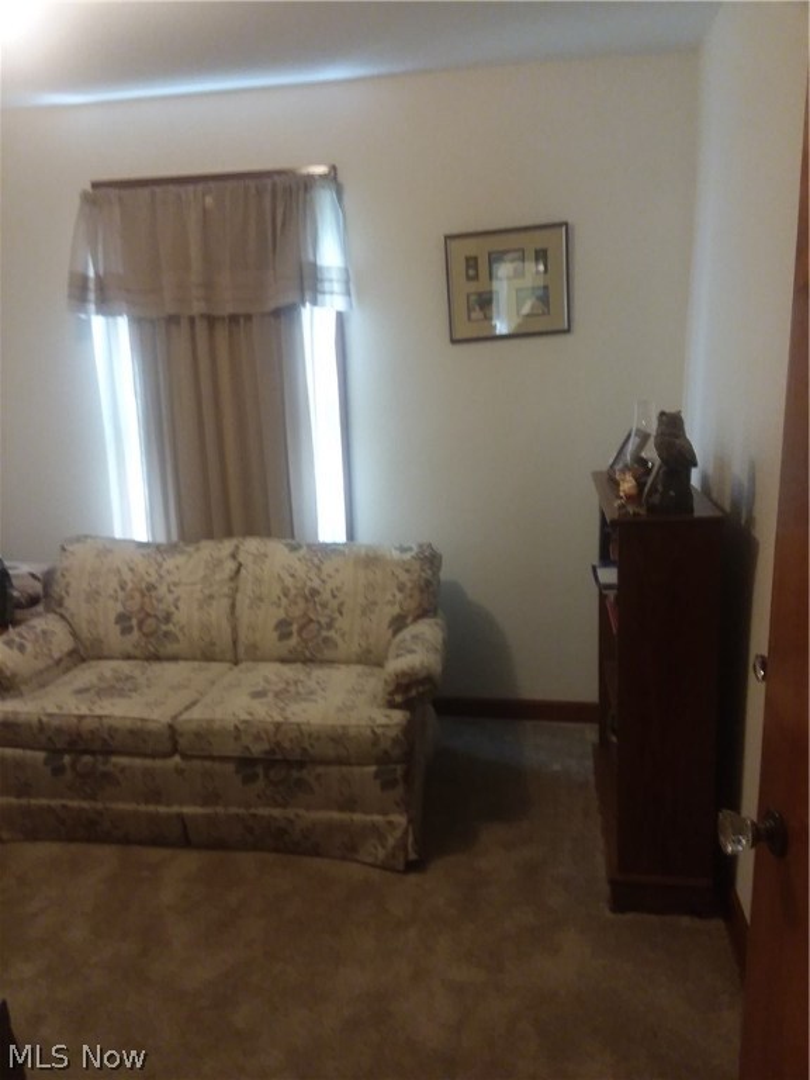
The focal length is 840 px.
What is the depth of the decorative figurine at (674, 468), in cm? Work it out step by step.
Edges: (677, 411), (667, 514)
Actual span: about 25.3 cm
Span in pixels = sqrt((677 - 667)^2 + (514 - 411)^2) = 103 px
Distance from the camera = focal length * actual span / span in pixels = 840 * 25.3 / 103 = 206.3 cm
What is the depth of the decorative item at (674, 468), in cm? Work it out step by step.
Edges: (677, 411), (667, 514)
Actual span: about 25.3 cm
Span in pixels = sqrt((677 - 667)^2 + (514 - 411)^2) = 103 px
Distance from the camera = focal length * actual span / span in pixels = 840 * 25.3 / 103 = 206.3 cm
